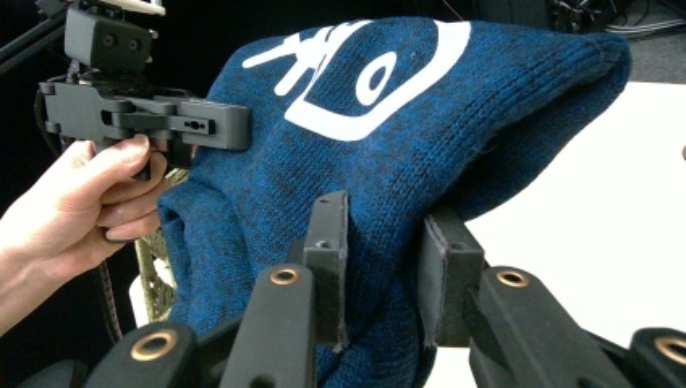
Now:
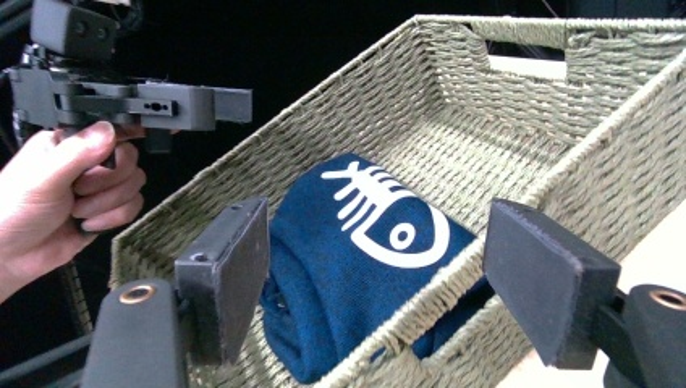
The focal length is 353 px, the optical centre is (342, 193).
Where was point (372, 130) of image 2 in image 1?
hidden
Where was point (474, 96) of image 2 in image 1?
hidden
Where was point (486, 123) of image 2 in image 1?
hidden
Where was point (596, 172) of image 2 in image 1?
hidden
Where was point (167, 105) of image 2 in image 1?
moved
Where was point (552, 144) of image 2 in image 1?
hidden
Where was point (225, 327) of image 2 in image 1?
on the gripper
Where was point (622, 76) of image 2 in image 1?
hidden
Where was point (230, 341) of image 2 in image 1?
on the gripper
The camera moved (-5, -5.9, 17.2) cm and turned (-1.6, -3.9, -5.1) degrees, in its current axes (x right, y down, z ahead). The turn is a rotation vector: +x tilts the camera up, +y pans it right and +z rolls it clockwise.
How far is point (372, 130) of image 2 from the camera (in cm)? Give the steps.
Same point in image 1: hidden, so can't triangulate
Depth by eye ~ 41.0 cm
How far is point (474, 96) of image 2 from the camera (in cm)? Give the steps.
Same point in image 1: hidden, so can't triangulate
Depth by eye ~ 38.8 cm
